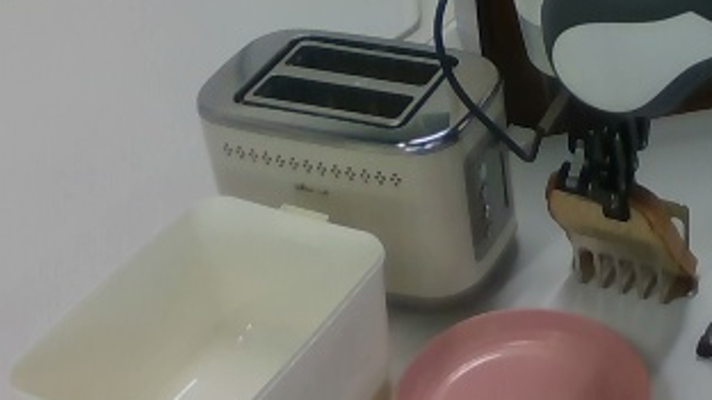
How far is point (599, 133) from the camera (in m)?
1.023
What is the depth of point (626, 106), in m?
0.822
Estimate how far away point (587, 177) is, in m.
1.033
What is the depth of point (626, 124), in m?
1.056
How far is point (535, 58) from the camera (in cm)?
97.7
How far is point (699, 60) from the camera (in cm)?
78.4
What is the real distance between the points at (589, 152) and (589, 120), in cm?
3.0
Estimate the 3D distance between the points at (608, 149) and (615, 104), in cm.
22.3
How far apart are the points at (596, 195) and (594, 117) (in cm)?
7.0
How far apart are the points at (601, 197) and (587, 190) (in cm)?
2.9
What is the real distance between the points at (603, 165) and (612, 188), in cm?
2.2
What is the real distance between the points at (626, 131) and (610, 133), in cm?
3.1
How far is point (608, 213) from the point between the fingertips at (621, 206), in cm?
2.1
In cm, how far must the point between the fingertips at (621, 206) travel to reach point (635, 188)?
2.3
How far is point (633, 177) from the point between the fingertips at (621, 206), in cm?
3.4
